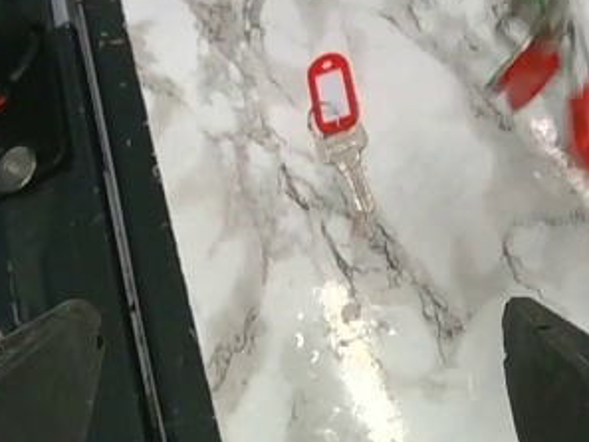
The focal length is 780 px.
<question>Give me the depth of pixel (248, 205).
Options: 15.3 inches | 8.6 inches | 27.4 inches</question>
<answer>15.3 inches</answer>
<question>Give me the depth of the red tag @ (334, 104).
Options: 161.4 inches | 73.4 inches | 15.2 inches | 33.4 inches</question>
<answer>15.2 inches</answer>
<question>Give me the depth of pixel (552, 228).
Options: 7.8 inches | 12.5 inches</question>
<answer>12.5 inches</answer>
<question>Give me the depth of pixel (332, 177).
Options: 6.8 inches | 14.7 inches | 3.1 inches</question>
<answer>14.7 inches</answer>
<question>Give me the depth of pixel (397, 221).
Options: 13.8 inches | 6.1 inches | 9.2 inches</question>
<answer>13.8 inches</answer>
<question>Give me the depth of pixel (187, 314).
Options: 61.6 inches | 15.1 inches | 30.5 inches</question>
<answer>15.1 inches</answer>
